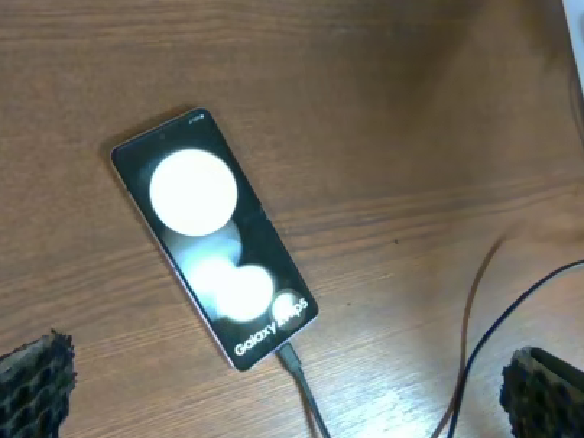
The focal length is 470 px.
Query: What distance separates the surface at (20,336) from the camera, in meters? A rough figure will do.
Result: Roughly 0.27 meters from the viewpoint.
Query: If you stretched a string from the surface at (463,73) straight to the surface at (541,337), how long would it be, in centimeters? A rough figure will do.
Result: ~25 centimeters
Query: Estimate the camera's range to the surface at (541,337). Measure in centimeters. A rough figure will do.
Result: Approximately 43 centimeters.
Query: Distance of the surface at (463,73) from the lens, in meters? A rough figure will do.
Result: About 0.42 meters from the camera.
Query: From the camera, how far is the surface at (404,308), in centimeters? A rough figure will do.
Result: The camera is 37 centimeters from the surface at (404,308).
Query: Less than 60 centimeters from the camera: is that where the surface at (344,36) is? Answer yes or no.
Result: Yes
